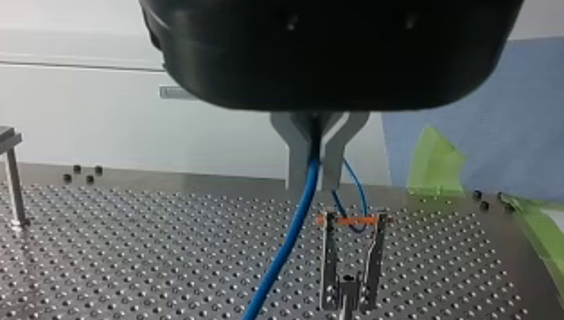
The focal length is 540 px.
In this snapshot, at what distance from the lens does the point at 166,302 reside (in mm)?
480

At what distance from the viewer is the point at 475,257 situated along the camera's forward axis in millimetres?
569

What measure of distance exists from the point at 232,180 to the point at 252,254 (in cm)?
18.2

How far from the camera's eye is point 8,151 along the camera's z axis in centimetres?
55.6

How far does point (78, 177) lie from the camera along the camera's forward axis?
2.332 feet

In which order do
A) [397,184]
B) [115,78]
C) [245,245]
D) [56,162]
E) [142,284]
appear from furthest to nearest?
[56,162], [115,78], [397,184], [245,245], [142,284]

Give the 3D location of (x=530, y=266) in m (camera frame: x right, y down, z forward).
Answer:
(0.251, 0.108, 0.559)

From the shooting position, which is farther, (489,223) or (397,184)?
(397,184)

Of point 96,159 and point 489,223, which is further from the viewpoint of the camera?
point 96,159

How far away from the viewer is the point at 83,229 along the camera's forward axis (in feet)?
1.943

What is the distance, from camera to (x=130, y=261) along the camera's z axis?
53.9 centimetres

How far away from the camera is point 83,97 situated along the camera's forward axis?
1.183 meters

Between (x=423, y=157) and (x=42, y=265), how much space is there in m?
0.472

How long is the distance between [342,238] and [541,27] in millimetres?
914

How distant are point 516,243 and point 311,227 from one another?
221 millimetres

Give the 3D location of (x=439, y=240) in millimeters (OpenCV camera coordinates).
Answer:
(171, 87, 600)

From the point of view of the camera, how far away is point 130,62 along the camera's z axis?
3.813 feet

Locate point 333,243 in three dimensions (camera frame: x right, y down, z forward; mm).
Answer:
(28, 46, 299)

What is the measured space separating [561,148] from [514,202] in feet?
0.778

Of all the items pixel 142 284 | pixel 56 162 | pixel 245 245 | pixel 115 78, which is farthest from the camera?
pixel 56 162

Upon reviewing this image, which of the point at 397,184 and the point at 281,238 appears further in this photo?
the point at 397,184

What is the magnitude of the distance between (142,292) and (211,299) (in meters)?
0.063

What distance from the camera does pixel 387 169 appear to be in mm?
1195
